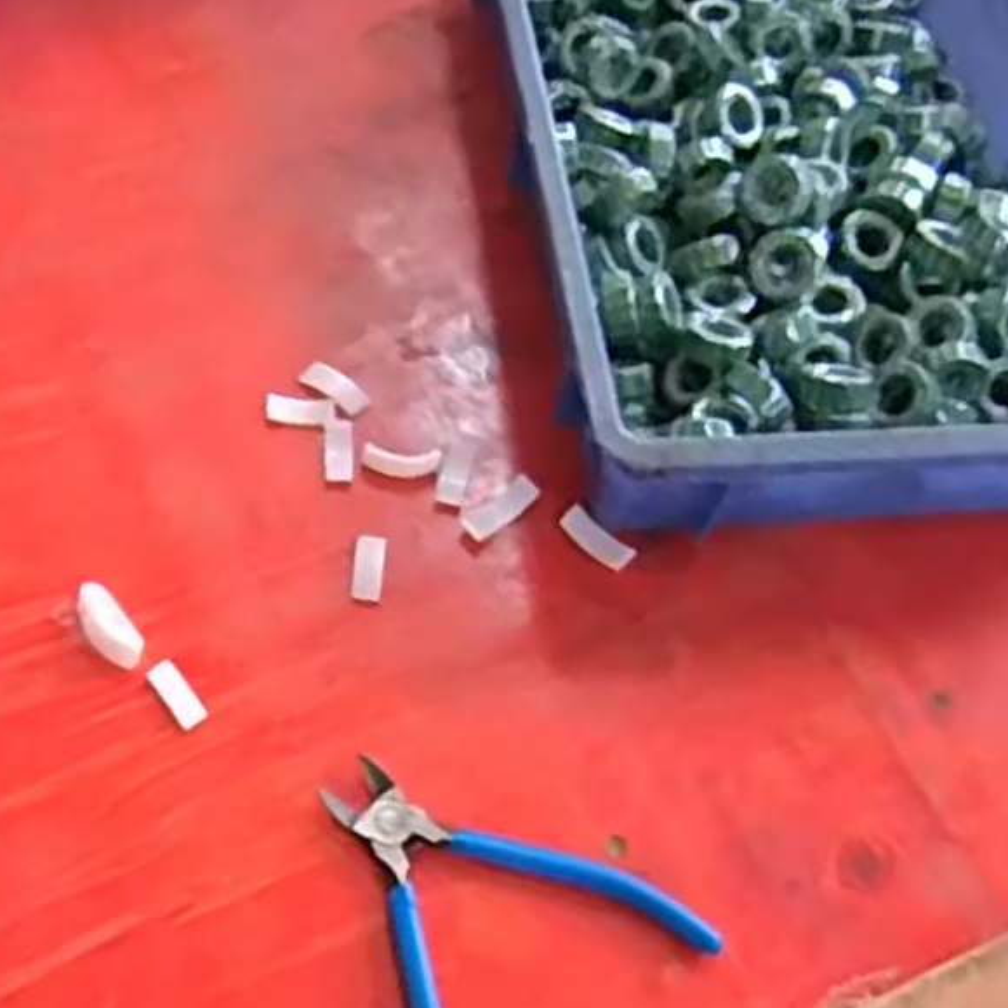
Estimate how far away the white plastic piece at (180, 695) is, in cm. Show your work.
Opposite edges: (154, 664), (198, 725)
Actual span ≈ 3.0 cm
Span in the image = √((198 − 154)² + (725 − 664)²) = 75 px
Focal length ≈ 1230 px
Distance from the camera = focal length × actual span ÷ span in the image = 1230 × 3.0 ÷ 75 = 49.2 cm
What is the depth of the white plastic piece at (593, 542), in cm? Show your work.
Opposite edges: (563, 513), (628, 566)
Actual span ≈ 3.6 cm
Span in the image = √((628 − 563)² + (566 − 513)²) = 84 px
Distance from the camera = focal length × actual span ÷ span in the image = 1230 × 3.6 ÷ 84 = 52.7 cm
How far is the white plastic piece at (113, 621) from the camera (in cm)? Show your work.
Opposite edges: (78, 587), (137, 668)
Actual span ≈ 4.0 cm
Span in the image = √((137 − 78)² + (668 − 587)²) = 100 px
Distance from the camera = focal length × actual span ÷ span in the image = 1230 × 4.0 ÷ 100 = 49.2 cm
